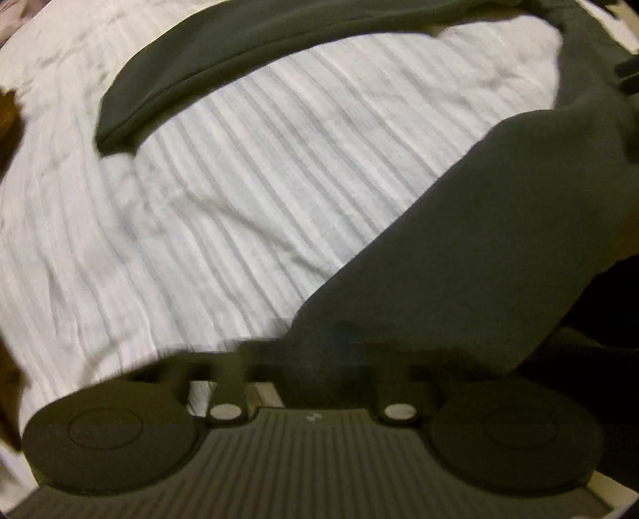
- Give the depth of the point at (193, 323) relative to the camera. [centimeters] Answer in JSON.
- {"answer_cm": 17.5}
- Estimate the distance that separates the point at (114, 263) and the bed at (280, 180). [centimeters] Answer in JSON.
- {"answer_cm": 13.3}
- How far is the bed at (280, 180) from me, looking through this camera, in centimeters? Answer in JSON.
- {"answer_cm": 18.8}
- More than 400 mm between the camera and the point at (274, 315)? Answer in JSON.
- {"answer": false}
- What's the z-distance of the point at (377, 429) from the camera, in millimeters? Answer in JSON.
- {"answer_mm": 58}
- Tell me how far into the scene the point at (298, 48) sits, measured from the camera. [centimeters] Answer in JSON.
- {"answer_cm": 20.3}
